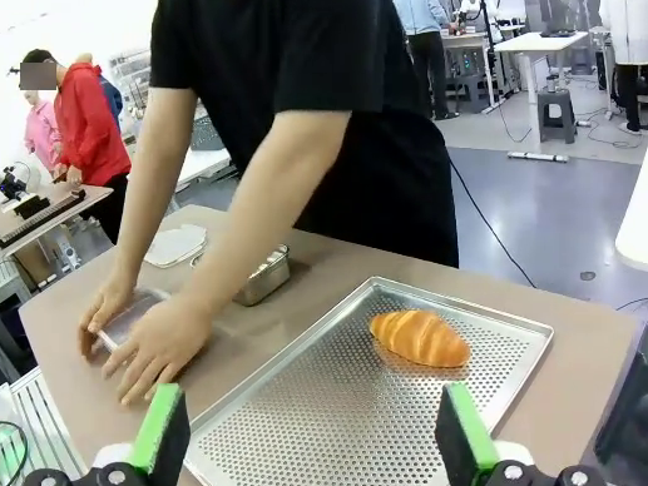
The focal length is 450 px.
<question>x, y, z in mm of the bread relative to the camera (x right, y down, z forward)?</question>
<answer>(124, 86, 527)</answer>
